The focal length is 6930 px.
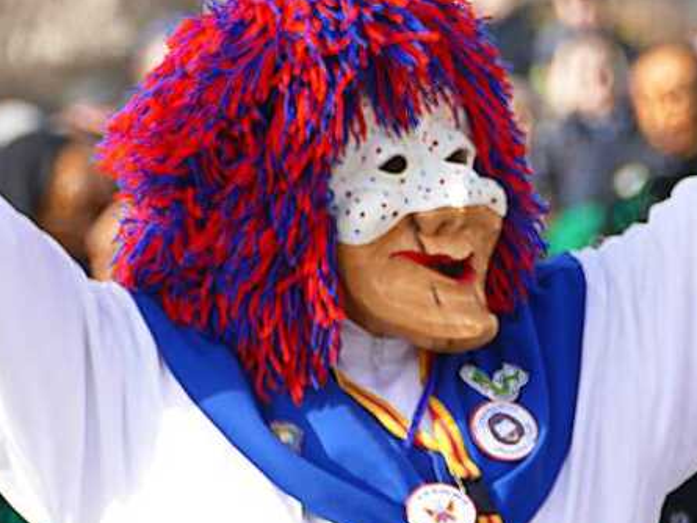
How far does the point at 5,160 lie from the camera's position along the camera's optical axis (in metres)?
17.9

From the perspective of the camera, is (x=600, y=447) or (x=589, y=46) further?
(x=589, y=46)

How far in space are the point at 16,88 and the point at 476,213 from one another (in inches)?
1997

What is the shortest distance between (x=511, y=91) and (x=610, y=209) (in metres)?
8.20

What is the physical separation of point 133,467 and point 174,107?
1.67 feet

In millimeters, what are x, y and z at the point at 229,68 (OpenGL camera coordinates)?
(-146, 237, -8493)

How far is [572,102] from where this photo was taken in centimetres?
2348

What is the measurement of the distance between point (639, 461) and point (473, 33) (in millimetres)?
632

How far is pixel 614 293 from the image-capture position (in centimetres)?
870

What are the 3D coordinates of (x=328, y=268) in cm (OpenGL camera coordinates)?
(-2, -1, -843)

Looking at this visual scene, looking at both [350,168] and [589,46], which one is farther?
[589,46]

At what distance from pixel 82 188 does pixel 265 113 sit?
7.69 metres

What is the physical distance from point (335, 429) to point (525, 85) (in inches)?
934

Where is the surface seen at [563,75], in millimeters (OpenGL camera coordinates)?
(732, 634, -23665)

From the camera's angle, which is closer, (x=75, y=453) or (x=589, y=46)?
(x=75, y=453)

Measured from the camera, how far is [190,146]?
8478mm

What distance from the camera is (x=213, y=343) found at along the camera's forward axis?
8.46 metres

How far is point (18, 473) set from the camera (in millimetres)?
8145

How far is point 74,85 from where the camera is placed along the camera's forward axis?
6271 centimetres

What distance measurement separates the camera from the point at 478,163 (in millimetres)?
8710

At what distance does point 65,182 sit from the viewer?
53.5 feet
